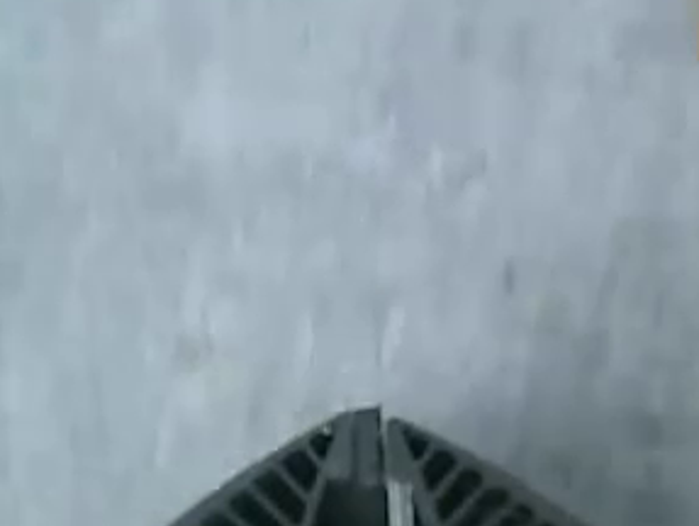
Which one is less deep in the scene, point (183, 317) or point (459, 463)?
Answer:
point (459, 463)
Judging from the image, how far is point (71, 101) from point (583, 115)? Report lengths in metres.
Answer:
0.108 metres
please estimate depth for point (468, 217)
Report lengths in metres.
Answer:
0.223 metres
